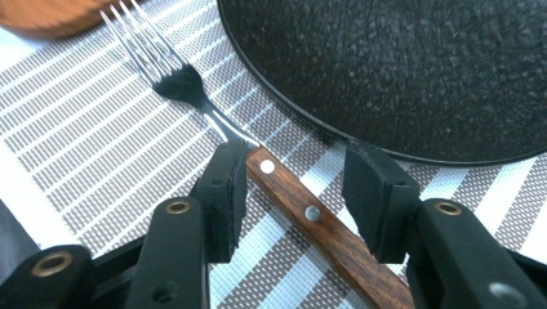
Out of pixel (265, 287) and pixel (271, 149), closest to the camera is pixel (265, 287).
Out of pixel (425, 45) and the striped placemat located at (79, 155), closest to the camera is the striped placemat located at (79, 155).
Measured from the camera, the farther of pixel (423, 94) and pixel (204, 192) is pixel (423, 94).
